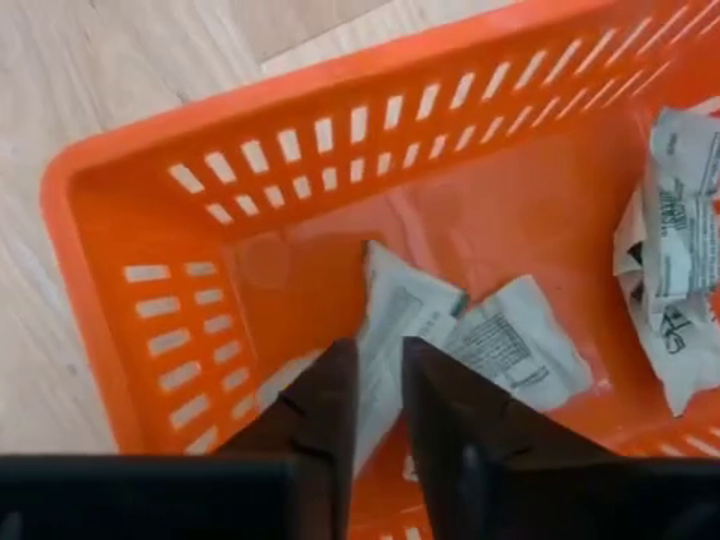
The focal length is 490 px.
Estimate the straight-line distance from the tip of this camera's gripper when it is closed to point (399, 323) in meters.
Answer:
0.02

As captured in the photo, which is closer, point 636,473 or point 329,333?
point 636,473

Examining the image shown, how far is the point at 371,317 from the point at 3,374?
10.8 cm

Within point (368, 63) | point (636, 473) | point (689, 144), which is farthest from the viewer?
point (689, 144)

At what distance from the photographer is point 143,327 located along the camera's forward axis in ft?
0.29

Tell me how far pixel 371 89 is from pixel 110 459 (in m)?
0.07

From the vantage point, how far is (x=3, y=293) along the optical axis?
13.4cm

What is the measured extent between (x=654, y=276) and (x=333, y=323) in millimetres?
82

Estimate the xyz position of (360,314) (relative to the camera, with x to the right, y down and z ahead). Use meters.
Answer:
(0.000, 0.012, 0.136)

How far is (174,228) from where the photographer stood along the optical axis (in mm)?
111

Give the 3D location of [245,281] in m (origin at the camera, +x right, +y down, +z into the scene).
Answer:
(-0.032, 0.003, 0.134)

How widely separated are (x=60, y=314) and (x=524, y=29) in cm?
13.7

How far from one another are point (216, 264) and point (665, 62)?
12.2cm

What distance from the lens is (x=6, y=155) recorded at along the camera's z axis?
0.442ft

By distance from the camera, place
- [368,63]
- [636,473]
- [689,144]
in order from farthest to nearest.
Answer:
[689,144] → [368,63] → [636,473]

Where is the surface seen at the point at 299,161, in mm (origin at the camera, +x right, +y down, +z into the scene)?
(-13, -23, 104)

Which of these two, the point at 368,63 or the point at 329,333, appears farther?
the point at 329,333

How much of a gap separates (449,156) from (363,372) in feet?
0.20

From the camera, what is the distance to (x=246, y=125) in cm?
8.4

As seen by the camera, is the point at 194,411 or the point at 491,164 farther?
the point at 491,164

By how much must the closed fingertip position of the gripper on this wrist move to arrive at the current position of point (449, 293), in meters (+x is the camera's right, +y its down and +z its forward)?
(0.020, -0.013, 0.020)

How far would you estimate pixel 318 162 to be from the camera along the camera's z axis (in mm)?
108

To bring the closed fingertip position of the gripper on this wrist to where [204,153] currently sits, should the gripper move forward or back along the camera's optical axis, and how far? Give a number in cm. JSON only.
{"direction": "back", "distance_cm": 2.2}

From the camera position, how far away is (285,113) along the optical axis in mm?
85

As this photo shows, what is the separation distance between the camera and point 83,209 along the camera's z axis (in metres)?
0.08

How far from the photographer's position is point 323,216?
5.36 inches

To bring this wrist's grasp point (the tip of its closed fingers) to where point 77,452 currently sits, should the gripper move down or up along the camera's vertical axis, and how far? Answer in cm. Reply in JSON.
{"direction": "down", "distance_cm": 3.4}
